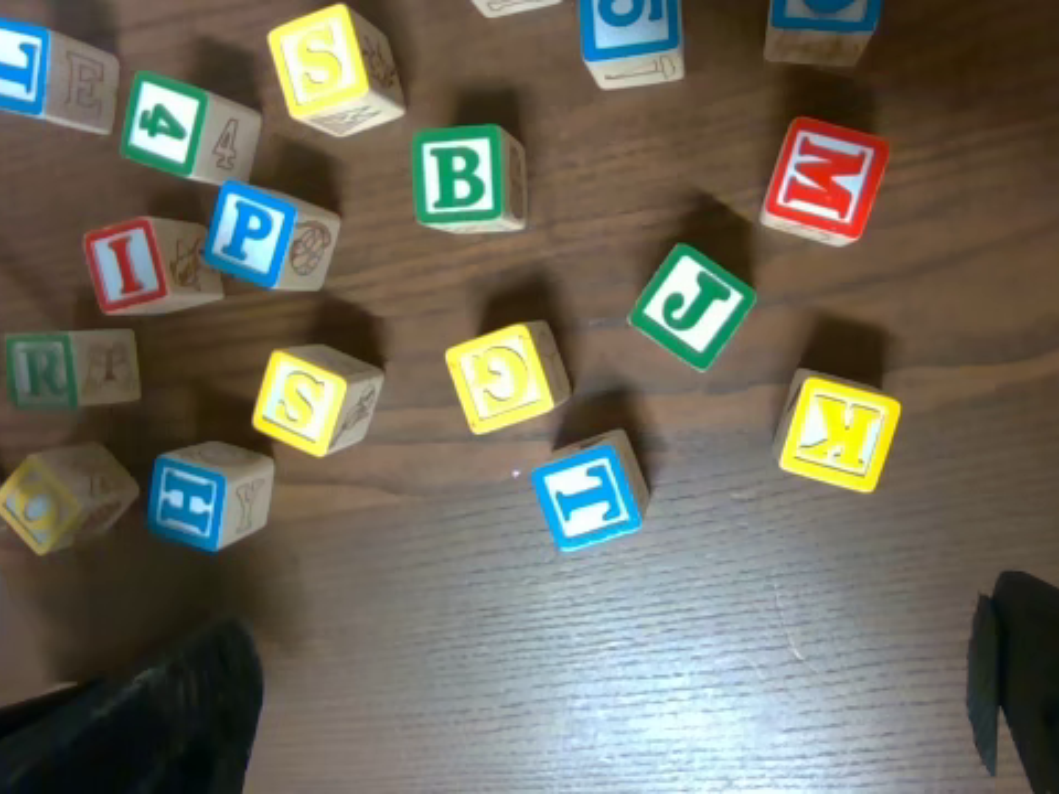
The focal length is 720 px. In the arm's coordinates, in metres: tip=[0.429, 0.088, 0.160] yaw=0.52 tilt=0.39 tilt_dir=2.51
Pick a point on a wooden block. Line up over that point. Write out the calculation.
Wooden block: pixel (506, 365)
Where the gripper would land: (679, 458)
Gap right in the image ≈ -0.055 m
Gap up in the image ≈ 0.035 m
Image right, in the arm's axes = (cos(yaw), sin(yaw)) = (cos(0.52), sin(0.52)) = (0.868, 0.497)
Image up, in the arm's axes = (-sin(yaw), cos(yaw)) = (-0.497, 0.868)
Move = gap right * image right + gap up * image up = -0.055 * (0.868, 0.497) + 0.035 * (-0.497, 0.868) = (-0.065, 0.003) m
Goal = tip + move = (0.429, 0.088) + (-0.065, 0.003) = (0.364, 0.091) m
Distance to move = sqrt((-0.065)^2 + 0.003^2) = 0.065 m
Lined up before moving (within 0.02 m)? 0.065 >= 0.02, so no
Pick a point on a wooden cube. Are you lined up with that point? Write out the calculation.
Wooden cube: pixel (329, 47)
Where the gripper would land: (679, 458)
Gap right in the image ≈ -0.114 m
Gap up in the image ≈ 0.138 m
Image right, in the arm's axes = (cos(yaw), sin(yaw)) = (cos(0.52), sin(0.52)) = (0.868, 0.497)
Image up, in the arm's axes = (-sin(yaw), cos(yaw)) = (-0.497, 0.868)
Move = gap right * image right + gap up * image up = -0.114 * (0.868, 0.497) + 0.138 * (-0.497, 0.868) = (-0.168, 0.063) m
Goal = tip + move = (0.429, 0.088) + (-0.168, 0.063) = (0.261, 0.151) m
Distance to move = sqrt((-0.168)^2 + 0.063^2) = 0.179 m
Lined up (within 0.02 m)? 0.179 >= 0.02, so no
